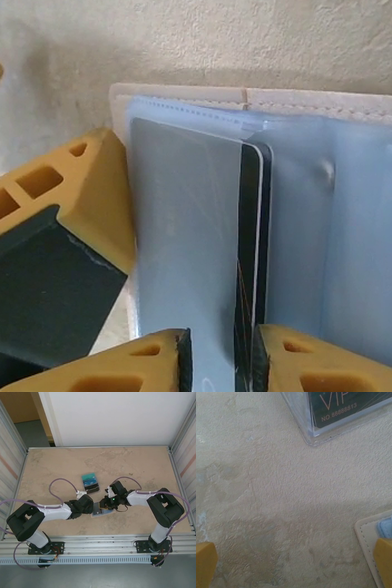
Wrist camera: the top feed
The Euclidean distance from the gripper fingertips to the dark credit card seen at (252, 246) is 2.2 cm.
